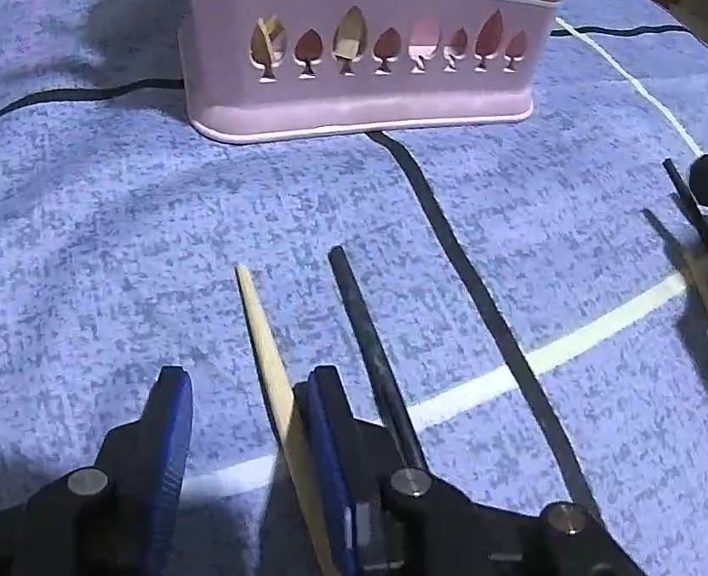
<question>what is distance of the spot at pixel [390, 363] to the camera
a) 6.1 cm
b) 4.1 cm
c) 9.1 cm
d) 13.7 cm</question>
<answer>d) 13.7 cm</answer>
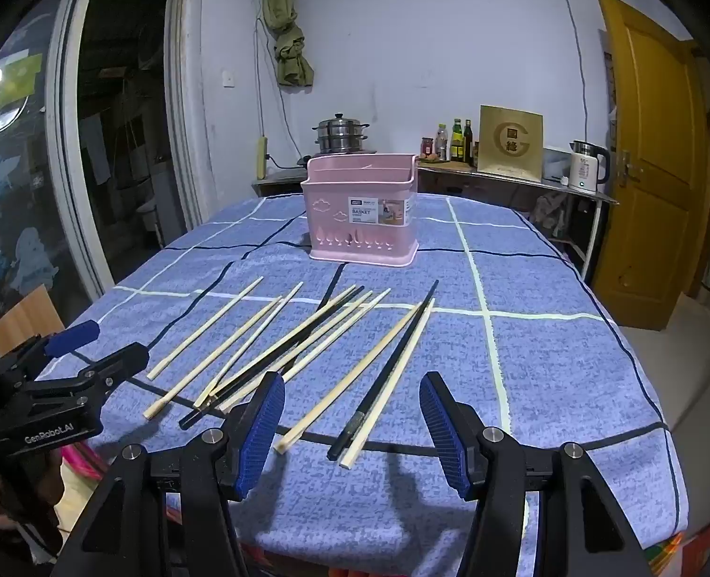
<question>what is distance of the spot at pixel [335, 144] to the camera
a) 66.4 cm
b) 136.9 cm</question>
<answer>b) 136.9 cm</answer>
